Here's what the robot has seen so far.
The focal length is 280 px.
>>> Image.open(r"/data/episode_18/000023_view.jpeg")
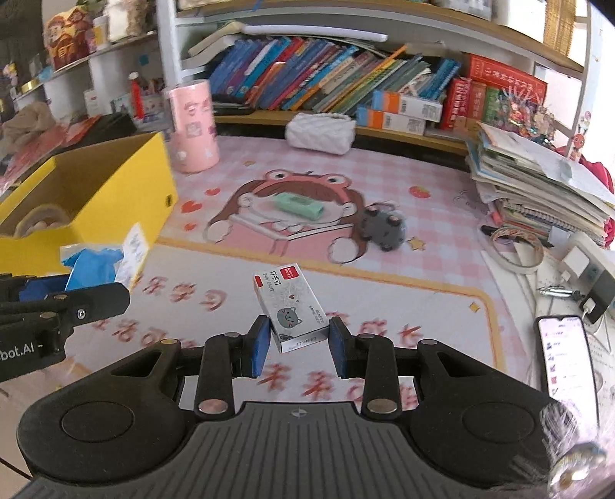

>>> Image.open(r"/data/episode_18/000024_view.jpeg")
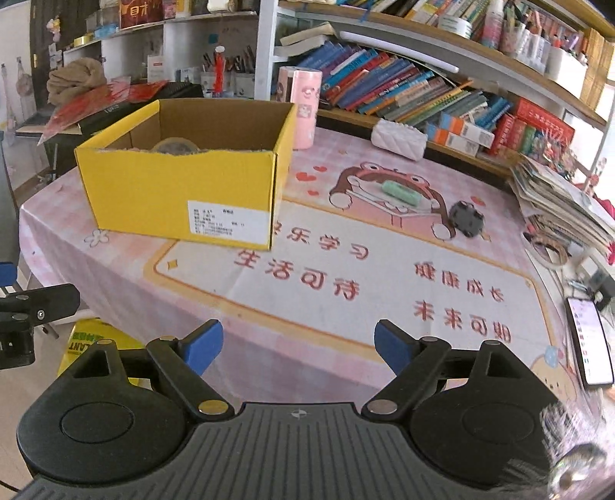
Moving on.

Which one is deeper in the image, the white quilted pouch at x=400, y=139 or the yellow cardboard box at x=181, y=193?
The white quilted pouch

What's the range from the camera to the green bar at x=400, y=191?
About 17.0 inches

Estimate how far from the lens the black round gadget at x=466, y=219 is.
About 15.1 inches

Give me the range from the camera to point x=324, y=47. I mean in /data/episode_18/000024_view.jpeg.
About 24.1 inches

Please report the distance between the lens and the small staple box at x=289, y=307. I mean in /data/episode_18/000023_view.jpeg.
About 5.7 inches

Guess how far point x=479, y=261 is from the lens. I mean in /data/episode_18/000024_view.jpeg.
About 13.8 inches

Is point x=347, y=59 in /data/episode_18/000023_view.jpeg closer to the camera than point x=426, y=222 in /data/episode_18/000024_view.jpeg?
No

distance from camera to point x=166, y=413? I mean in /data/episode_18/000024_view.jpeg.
About 2.0 inches

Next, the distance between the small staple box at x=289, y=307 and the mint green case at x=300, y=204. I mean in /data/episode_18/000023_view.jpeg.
About 9.5 inches

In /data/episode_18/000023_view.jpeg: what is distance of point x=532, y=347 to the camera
About 8.6 inches

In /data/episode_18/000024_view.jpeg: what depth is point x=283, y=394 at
About 10.6 inches

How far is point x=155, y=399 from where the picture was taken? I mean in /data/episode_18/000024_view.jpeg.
About 2.2 inches

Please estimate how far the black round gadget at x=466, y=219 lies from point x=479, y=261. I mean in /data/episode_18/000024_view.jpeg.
About 2.9 inches

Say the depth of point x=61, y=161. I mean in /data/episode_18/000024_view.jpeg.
About 42.2 inches

